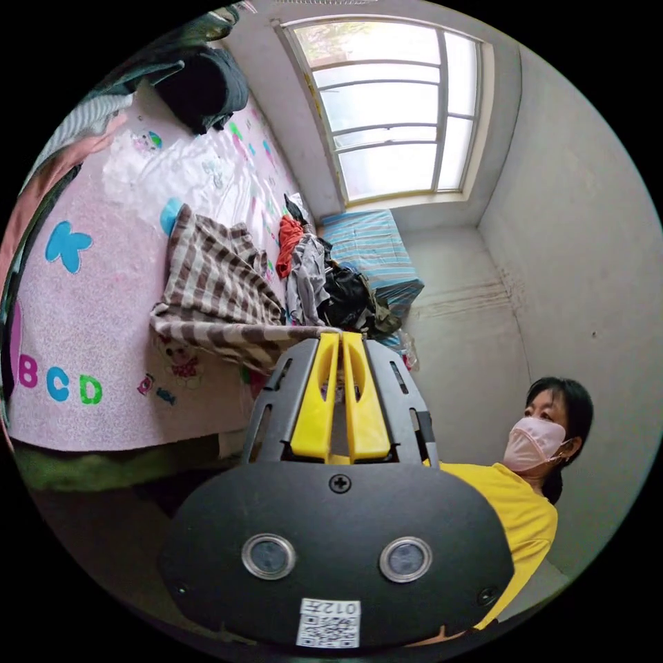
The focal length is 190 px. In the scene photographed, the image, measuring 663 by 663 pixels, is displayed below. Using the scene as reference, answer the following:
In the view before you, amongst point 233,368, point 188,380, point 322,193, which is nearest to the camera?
point 188,380

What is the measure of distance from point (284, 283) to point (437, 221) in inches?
126.25

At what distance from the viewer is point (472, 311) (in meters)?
2.54

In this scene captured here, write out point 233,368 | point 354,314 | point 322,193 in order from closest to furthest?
1. point 233,368
2. point 354,314
3. point 322,193

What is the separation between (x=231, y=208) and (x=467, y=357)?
10.152 feet

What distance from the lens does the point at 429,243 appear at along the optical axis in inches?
114.60

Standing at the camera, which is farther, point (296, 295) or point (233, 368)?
point (296, 295)

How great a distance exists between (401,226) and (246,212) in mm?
2953

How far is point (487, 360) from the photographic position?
2350 mm

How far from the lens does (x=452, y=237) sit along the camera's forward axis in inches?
111.89

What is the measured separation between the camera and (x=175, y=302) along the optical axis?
1.111 feet

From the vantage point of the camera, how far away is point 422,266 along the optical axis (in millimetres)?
2856

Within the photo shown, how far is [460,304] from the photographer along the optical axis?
260.3cm

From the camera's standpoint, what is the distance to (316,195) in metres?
2.19

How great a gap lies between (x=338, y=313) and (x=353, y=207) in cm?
217.1

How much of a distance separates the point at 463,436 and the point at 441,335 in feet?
4.98

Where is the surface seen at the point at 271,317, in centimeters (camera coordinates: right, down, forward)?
(-26.6, -8.7, 80.9)

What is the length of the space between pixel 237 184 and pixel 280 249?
0.50 metres

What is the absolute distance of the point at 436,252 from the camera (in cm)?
285.3

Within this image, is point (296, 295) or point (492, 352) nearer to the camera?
point (296, 295)

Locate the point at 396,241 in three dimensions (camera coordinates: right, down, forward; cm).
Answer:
(80.7, -122.9, 224.1)

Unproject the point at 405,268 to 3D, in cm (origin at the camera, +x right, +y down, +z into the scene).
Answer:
(84.9, -81.5, 212.1)

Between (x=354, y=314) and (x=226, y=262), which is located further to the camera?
(x=354, y=314)
